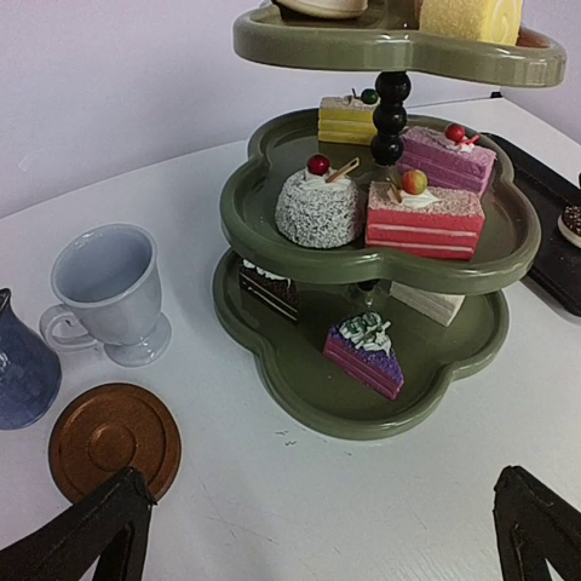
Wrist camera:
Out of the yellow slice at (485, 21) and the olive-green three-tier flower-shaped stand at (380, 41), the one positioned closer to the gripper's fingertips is the olive-green three-tier flower-shaped stand.
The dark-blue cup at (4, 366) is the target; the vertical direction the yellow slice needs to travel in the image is down.
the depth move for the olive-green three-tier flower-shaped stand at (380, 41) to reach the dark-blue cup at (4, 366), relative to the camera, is farther
